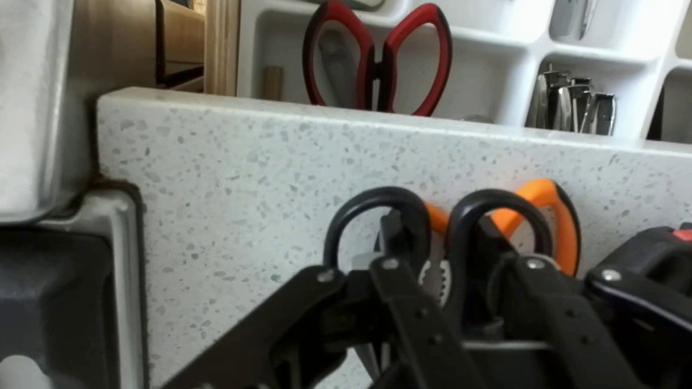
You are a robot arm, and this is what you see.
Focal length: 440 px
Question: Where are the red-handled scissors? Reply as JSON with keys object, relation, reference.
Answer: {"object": "red-handled scissors", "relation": "in", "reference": "white drawer organizer"}

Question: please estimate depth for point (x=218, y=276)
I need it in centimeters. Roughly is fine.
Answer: ~18 cm

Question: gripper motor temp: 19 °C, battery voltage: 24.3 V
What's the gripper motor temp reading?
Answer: The gripper motor temp is 19 °C.

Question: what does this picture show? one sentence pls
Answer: A wrist camera view of a black gripper over a speckled counter, with an orange and black handled tool at its fingers and an open drawer of utensils behind.

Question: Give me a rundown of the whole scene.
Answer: A pale speckled countertop sits below the gripper, whose black fingers are around an orange and black handled tool that looks like scissors. Beyond the counter edge is an open drawer with a white divided organizer holding red and black scissors and some small metal items. On the left there are metal and black objects next to the counter.

